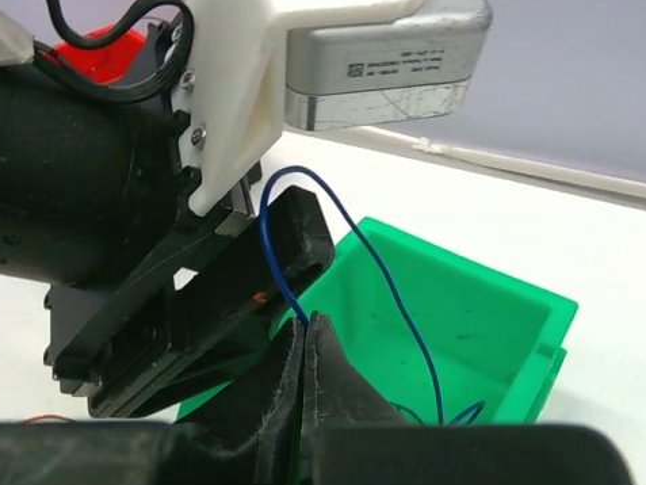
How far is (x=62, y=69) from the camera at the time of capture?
0.420 feet

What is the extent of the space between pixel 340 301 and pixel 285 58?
0.682 feet

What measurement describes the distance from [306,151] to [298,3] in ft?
1.337

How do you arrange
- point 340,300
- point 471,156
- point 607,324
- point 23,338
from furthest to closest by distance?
point 471,156 > point 23,338 > point 607,324 > point 340,300

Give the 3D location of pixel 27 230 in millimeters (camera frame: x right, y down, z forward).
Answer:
(-69, -3, 125)

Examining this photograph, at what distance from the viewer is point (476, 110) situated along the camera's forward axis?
47.3 cm

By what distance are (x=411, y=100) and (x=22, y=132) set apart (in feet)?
0.279

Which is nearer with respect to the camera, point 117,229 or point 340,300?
point 117,229

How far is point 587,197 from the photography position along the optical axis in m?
0.437

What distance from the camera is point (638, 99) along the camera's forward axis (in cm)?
40.6

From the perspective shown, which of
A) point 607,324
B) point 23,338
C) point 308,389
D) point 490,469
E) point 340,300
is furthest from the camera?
point 23,338

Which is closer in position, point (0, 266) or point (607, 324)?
point (0, 266)

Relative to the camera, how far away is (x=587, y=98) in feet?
1.388

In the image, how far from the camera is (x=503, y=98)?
45.5 centimetres

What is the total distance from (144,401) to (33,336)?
9.15 inches

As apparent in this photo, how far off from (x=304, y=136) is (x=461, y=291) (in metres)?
0.287

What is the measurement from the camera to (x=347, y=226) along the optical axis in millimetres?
414

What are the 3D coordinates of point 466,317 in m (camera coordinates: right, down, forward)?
(0.077, 0.041, 0.286)

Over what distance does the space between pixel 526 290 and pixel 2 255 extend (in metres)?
0.218

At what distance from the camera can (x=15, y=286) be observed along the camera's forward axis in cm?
39.0

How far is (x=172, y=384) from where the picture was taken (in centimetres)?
17.4

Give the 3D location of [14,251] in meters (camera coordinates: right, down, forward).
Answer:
(-0.074, 0.002, 0.127)

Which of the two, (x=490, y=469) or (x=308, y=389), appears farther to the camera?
(x=308, y=389)
